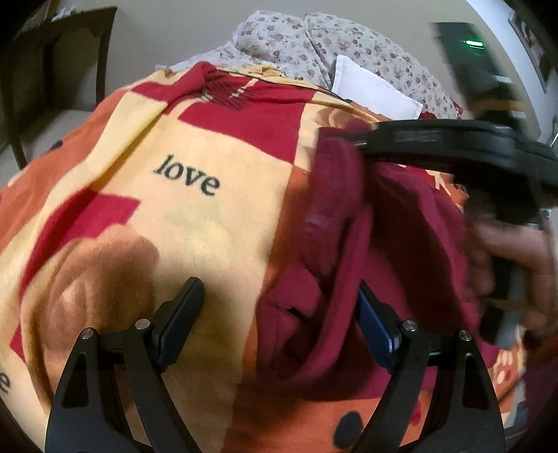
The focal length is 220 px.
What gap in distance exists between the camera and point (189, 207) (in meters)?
0.139

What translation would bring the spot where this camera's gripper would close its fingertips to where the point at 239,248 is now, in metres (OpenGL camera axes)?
(-0.024, 0.021, -0.011)

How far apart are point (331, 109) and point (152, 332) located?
359 mm

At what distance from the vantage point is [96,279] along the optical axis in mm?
86

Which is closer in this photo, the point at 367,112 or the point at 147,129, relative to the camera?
the point at 147,129

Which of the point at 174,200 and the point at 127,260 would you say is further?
the point at 174,200

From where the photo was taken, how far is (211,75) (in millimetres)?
303

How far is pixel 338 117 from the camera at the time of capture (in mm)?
299

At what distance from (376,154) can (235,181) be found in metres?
0.106

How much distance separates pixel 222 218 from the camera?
14.6cm

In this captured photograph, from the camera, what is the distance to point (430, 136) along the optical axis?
0.074 metres

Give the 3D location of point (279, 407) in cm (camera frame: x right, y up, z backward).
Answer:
(0.2, -10.6, -9.4)

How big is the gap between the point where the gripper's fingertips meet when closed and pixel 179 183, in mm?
100

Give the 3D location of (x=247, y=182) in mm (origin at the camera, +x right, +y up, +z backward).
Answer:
(-23, 36, -169)

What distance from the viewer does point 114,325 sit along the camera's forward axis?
3.15 inches

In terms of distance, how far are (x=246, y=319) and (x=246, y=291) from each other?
0.058 ft

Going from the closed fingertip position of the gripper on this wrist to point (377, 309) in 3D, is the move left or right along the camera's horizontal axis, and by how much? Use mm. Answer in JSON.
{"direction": "right", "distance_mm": 44}

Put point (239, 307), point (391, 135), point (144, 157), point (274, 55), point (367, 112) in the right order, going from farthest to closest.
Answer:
point (274, 55), point (367, 112), point (144, 157), point (239, 307), point (391, 135)

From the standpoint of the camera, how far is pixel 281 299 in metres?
0.121

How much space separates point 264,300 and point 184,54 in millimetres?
1347

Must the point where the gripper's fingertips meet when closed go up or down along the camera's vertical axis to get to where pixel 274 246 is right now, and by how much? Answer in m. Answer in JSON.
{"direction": "up", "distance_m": 0.021}

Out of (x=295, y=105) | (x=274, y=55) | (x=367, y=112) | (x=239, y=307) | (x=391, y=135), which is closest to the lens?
(x=391, y=135)

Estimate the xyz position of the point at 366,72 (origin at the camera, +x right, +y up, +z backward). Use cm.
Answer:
(34.2, 58.9, -60.4)

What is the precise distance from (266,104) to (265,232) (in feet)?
0.746

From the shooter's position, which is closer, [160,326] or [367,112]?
[160,326]

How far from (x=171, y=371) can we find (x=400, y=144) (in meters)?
0.166

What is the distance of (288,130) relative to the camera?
0.241 meters
